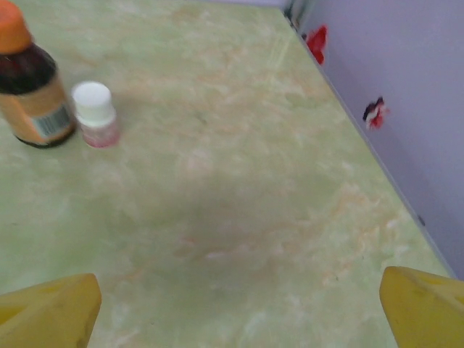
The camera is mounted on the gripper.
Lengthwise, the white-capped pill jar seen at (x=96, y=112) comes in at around 2.1 inches.
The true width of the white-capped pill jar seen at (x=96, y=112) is 1.1 inches.
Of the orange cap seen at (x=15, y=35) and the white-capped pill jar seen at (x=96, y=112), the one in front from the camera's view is the orange cap.
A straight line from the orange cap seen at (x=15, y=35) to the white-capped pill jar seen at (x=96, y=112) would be 2.4 inches long.
